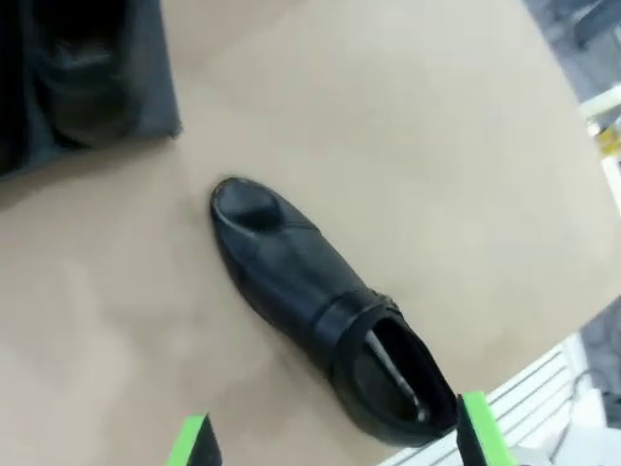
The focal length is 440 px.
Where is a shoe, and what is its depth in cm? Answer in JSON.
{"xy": [328, 319], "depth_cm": 31.3}
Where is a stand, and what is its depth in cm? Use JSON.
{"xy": [121, 76], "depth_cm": 20.9}
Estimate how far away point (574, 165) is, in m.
0.603
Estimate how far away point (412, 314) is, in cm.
43.2
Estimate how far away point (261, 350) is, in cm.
36.6
